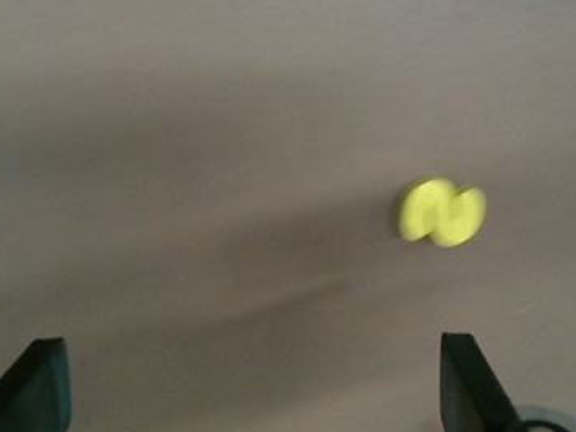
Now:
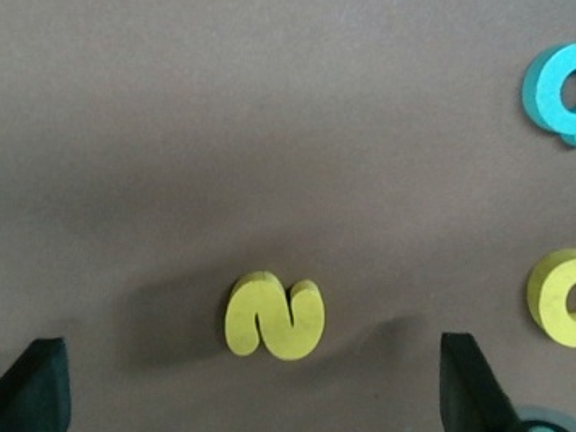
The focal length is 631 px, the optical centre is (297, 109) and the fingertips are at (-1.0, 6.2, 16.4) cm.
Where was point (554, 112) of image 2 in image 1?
out of view
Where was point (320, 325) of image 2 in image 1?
[478, 219]
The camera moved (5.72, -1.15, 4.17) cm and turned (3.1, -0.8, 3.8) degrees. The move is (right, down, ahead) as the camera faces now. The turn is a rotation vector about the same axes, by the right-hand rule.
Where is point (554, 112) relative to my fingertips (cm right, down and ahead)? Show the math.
In image 1: out of view, so can't triangulate
Depth by eye ≈ 15.9 cm
Right of the camera = (x - centre x) * depth / focal length = (554 - 297) * 15.9 / 631 = 6.5 cm
Down from the camera = (y - centre y) * depth / focal length = (112 - 109) * 15.9 / 631 = 0.1 cm
Offset = (right, down, depth) - fingertips = (6.5, 0.1, 15.9) - (-1.0, 6.2, 16.4) = (7.5, -6.1, -0.5) cm
If I closed now, would that point be between the fingertips? no
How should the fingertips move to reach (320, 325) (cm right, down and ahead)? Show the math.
In image 1: (478, 219)
Lens distortion: small
With the camera's turn undone = (478, 219) rotated by (-3.1, 0.8, -3.8) degrees = (498, 242)
Disparity in x = 498 - 320 = 178 px
Pixels from centre = 498 - 297 = 201 px
Depth = (focal length * move right - pixels from centre * move ahead) / disparity = (631 * 5.72 - 201 * 4.17) / 178 = (3609.32 - 838.17) / 178 = 2771.15 / 178 = 15.6 cm
Right of the camera = (x - centre x) * depth / focal length = (320 - 297) * 15.6 / 631 = 0.6 cm
Down from the camera = (y - centre y) * depth / focal length = (325 - 109) * 15.6 / 631 = 5.3 cm
Offset = (right, down, depth) - fingertips = (0.6, 5.3, 15.6) - (-1.0, 6.2, 16.4) = (1.6, -0.9, -0.8) cm
If I closed now, would that point be between the fingertips? yes
